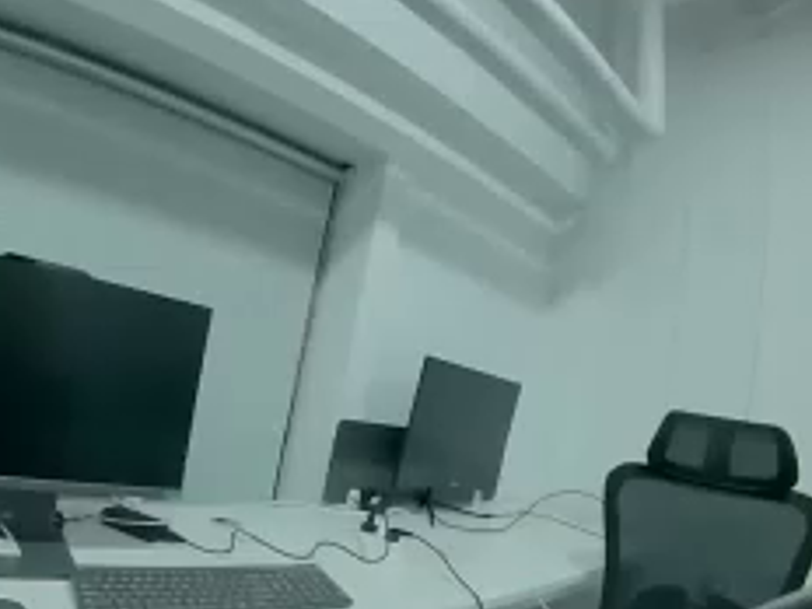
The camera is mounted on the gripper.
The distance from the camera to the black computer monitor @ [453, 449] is 154.6 cm.
